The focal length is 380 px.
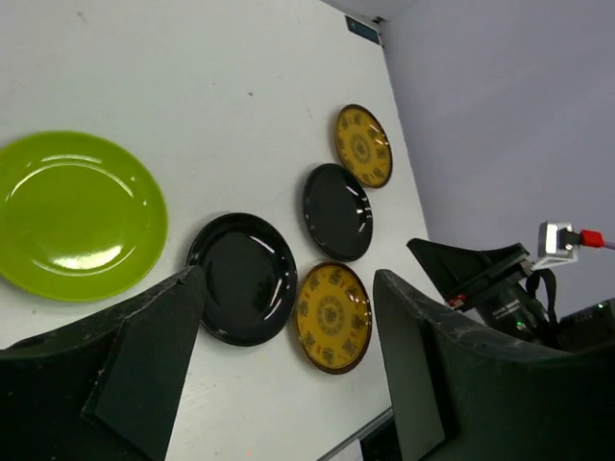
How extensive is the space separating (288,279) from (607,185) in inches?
21.25

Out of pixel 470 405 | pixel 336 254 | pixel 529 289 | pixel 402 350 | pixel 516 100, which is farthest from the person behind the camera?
pixel 516 100

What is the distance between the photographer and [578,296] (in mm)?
640

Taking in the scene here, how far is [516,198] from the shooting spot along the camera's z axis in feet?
2.272

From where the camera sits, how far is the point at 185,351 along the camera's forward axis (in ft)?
0.420

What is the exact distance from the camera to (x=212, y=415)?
0.383 meters

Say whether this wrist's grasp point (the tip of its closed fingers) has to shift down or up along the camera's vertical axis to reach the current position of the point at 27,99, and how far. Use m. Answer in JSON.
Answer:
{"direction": "up", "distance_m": 0.135}

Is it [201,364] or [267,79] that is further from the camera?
[267,79]

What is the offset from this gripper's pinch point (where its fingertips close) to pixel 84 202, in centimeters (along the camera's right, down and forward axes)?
(-18.9, -4.6, 18.7)

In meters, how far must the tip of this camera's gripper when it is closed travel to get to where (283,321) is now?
0.313

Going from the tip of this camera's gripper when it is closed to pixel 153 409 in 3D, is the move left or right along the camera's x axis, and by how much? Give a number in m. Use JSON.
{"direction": "left", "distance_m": 0.034}

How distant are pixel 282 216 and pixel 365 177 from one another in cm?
21.0

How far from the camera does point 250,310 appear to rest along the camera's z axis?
430 mm

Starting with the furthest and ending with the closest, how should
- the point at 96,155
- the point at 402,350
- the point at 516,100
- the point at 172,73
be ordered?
the point at 516,100 → the point at 172,73 → the point at 96,155 → the point at 402,350

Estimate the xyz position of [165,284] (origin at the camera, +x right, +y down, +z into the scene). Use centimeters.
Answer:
(-4.4, 1.6, 12.2)

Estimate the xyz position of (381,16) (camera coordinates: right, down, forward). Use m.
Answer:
(0.178, -0.479, 0.824)

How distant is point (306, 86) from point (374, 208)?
0.758ft

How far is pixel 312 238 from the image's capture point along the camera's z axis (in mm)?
533

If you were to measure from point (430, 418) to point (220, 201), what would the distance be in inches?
15.34

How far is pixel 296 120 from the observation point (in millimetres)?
562

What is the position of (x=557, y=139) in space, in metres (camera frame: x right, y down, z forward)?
(0.440, -0.162, 0.638)

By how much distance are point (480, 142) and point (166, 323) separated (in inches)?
29.75

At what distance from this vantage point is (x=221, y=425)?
387mm

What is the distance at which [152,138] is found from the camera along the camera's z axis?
1.313 feet

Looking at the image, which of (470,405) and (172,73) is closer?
(470,405)

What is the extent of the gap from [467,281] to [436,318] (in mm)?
348

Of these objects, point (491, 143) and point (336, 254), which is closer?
point (336, 254)
